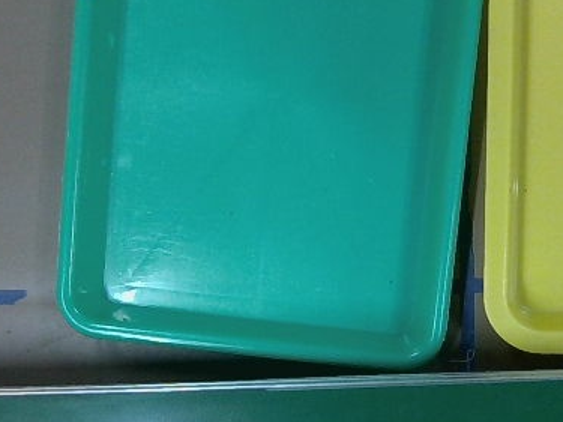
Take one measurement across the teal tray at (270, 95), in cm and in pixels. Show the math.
True span ~ 25.0 cm
Opposite edges: (69, 128), (463, 157)
Apparent span = sqrt((463 - 69)**2 + (157 - 128)**2) = 395 px
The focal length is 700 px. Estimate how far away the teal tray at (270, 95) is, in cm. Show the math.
Depth = focal length * true span / apparent span = 700 * 25.0 / 395 = 44.3 cm
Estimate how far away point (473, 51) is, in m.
0.427
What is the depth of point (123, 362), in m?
0.479
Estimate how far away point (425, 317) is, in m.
0.449
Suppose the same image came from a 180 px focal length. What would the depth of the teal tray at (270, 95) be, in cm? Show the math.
Depth = focal length * true span / apparent span = 180 * 25.0 / 395 = 11.4 cm
